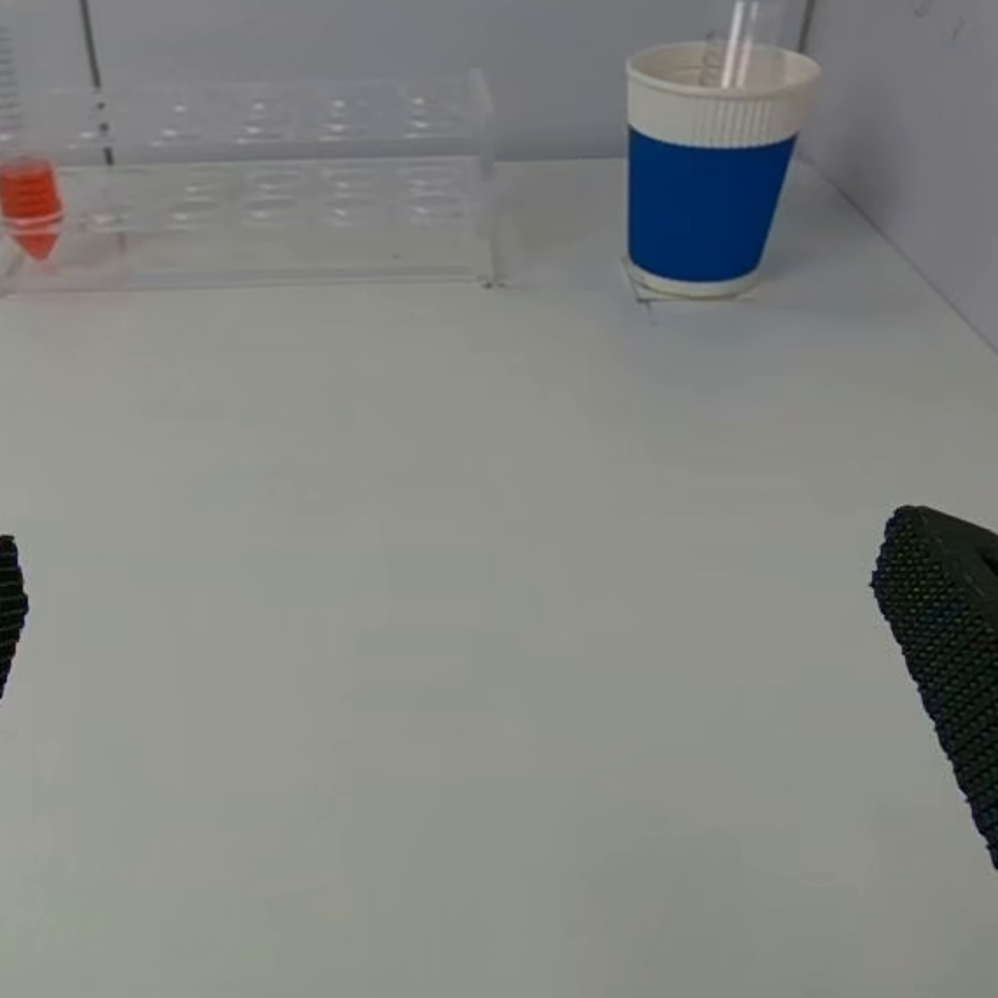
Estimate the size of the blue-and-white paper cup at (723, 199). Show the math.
Real size ≈ 8.6 cm
Edge pixels: (723, 88), (723, 295)
Size in the image = 295 - 88 = 207 px
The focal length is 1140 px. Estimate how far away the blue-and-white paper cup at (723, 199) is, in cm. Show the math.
Depth = focal length * real size / size in the image = 1140 * 8.6 / 207 = 47.4 cm
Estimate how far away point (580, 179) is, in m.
0.63
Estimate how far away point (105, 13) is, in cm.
62.1
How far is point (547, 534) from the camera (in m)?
0.37
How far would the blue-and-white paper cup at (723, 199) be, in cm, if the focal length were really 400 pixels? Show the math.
Depth = focal length * real size / size in the image = 400 * 8.6 / 207 = 16.6 cm
